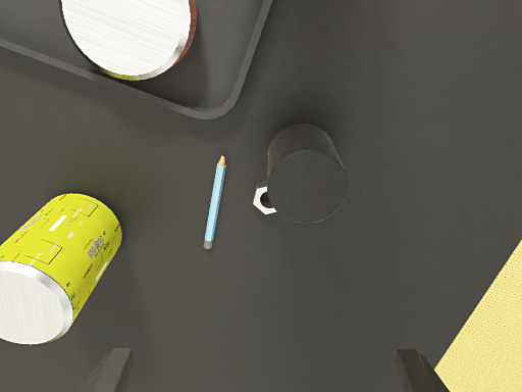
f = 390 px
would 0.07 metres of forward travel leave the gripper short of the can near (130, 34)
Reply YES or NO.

YES.

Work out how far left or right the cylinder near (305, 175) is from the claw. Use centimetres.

For the cylinder near (305, 175): 2.8 centimetres to the right.

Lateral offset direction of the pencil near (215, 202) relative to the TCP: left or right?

Left, judging by the image.

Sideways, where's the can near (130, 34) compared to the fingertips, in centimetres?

It's 8.8 centimetres to the left.

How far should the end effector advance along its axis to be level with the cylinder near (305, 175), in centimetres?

The cylinder near (305, 175) is 14.6 centimetres ahead.

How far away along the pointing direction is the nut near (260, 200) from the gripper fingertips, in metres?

About 0.204 metres along the axis.

